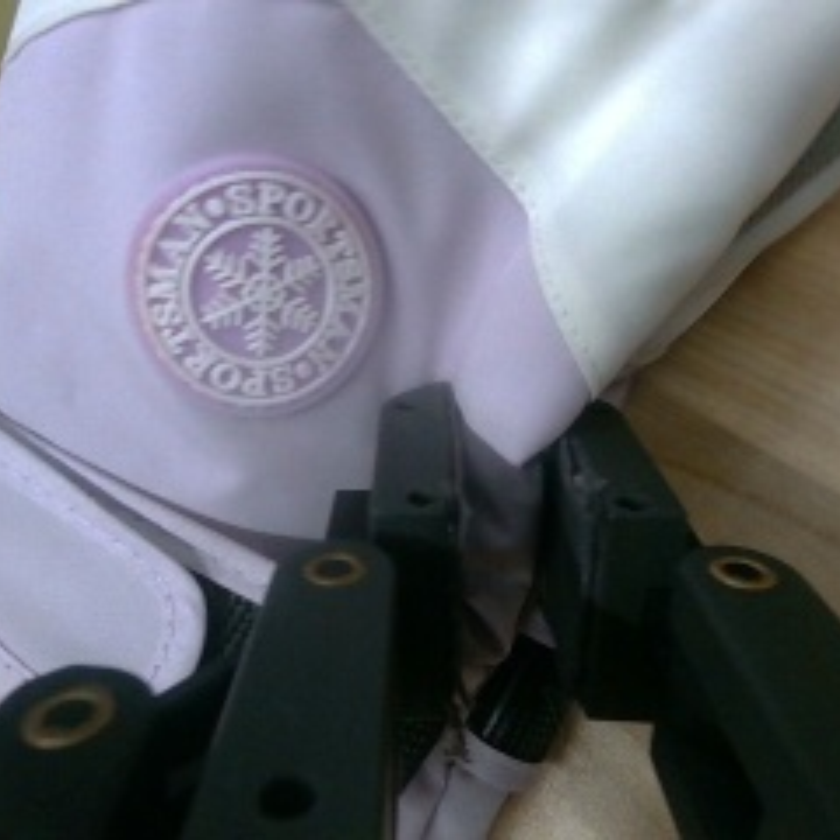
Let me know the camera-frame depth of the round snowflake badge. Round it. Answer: 0.09 m
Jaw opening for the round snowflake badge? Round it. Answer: 0.03 m
